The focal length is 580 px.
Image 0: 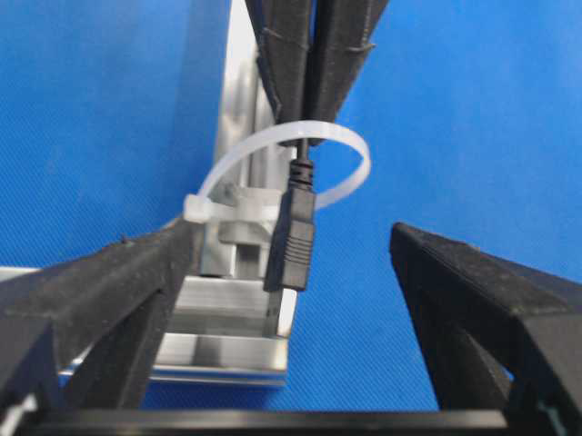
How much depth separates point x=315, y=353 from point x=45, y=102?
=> 4.2 centimeters
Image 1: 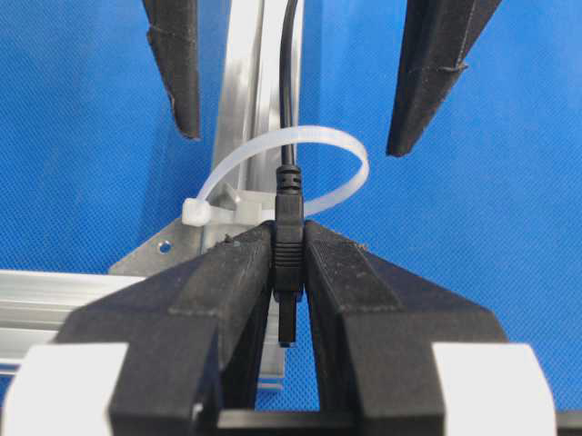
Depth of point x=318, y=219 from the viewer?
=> 22.2 centimeters
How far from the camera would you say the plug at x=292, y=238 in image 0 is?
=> 13.8 centimeters
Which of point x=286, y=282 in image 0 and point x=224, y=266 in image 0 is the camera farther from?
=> point x=224, y=266 in image 0
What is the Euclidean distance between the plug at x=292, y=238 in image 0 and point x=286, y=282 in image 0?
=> 1.1 centimeters
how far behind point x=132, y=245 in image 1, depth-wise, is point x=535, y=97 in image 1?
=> 3.9 centimeters
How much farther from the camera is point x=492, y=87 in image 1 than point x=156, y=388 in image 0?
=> 6.2 centimeters
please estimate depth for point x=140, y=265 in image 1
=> 18.6 centimeters
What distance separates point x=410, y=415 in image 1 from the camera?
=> 6.0 centimeters
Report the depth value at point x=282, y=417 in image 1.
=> 7.0 centimeters
